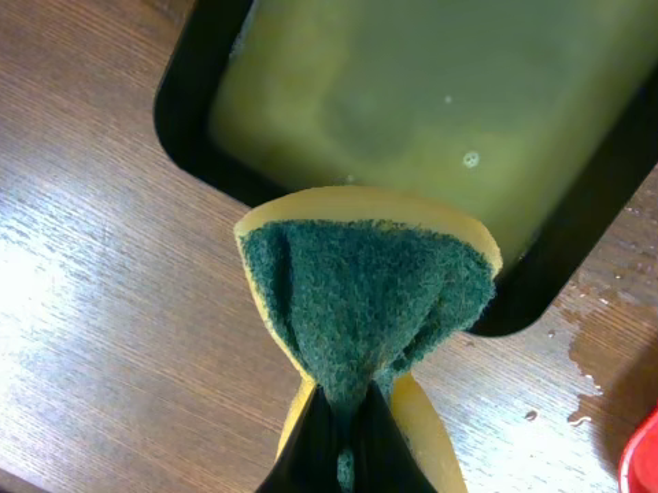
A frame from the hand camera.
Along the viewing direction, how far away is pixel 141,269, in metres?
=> 0.254
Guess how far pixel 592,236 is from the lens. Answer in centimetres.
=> 17.9
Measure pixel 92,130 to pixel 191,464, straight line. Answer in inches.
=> 8.1
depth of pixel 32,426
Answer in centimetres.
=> 29.0
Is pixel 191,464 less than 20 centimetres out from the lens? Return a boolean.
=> false
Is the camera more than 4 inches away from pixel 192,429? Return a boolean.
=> true
